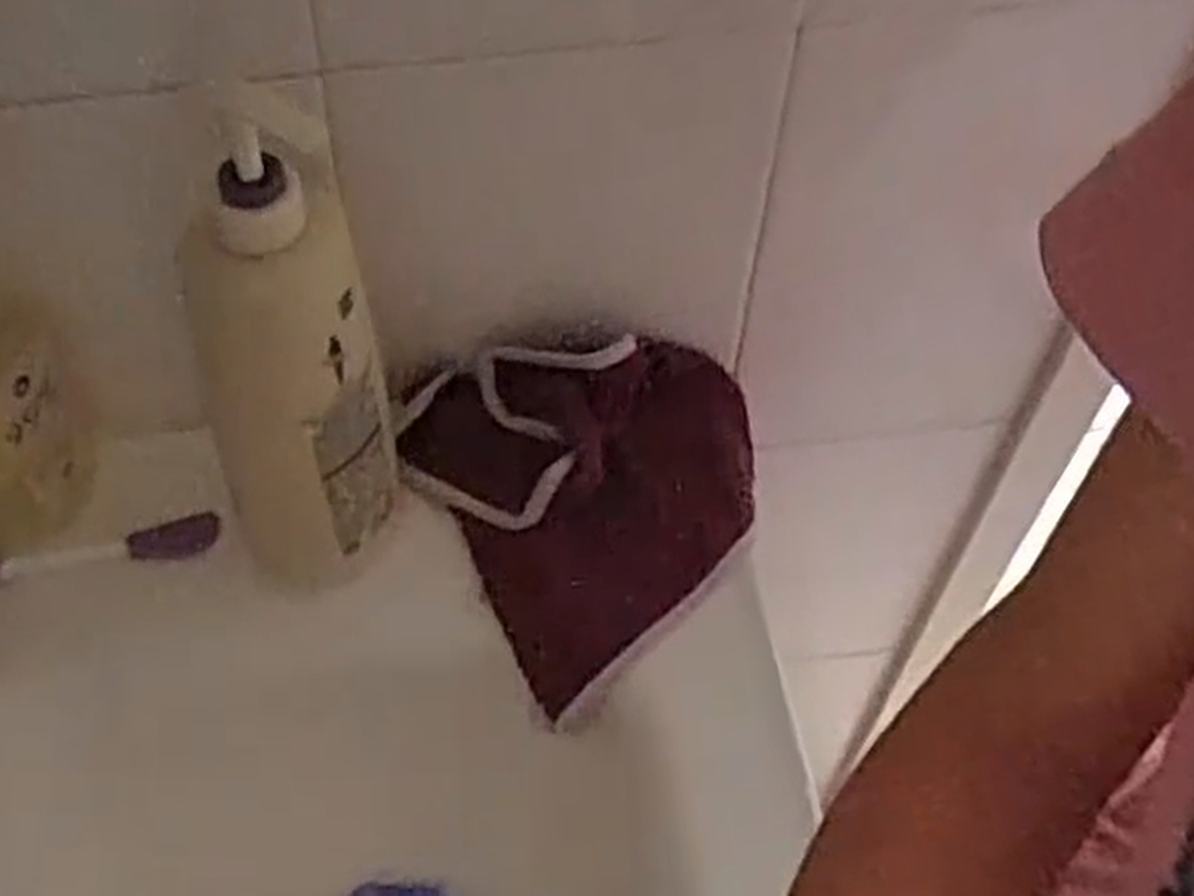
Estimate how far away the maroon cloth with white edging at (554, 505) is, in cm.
62.1
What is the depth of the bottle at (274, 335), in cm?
53.0
